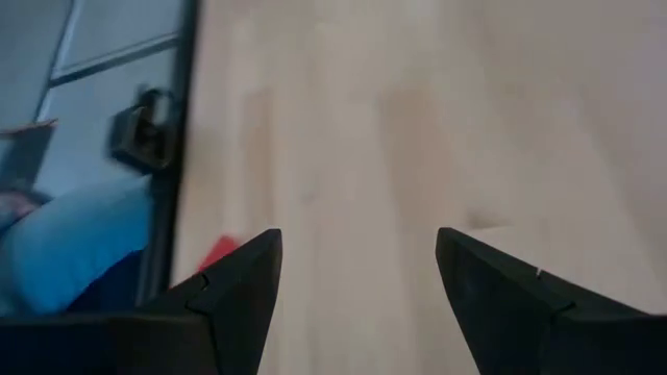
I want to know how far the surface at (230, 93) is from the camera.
346 mm
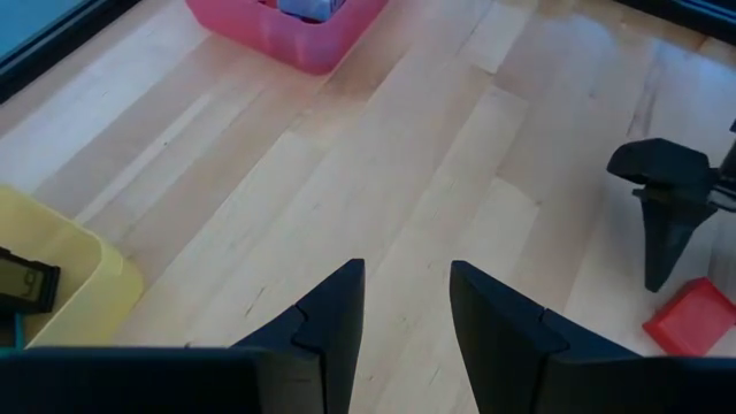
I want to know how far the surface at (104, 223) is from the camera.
302 mm
